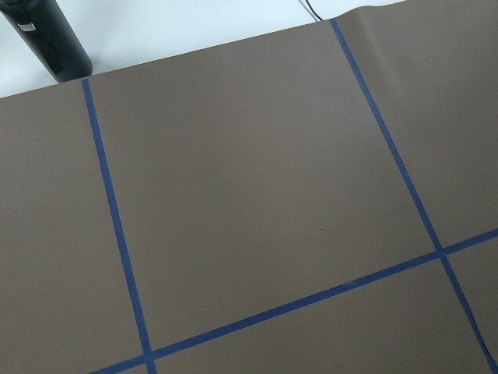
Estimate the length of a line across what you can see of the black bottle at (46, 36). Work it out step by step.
True size: about 6.8 cm
Edge pixels: (31, 49), (67, 20)
Size in pixels = sqrt((67 - 31)^2 + (49 - 20)^2) = 46 px
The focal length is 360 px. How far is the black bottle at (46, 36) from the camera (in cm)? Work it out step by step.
Distance = focal length * true size / size in pixels = 360 * 6.8 / 46 = 53.2 cm
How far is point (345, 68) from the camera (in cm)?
56.5
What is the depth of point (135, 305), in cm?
44.7
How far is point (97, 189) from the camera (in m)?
0.487
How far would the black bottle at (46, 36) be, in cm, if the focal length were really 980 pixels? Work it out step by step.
Distance = focal length * true size / size in pixels = 980 * 6.8 / 46 = 144.9 cm
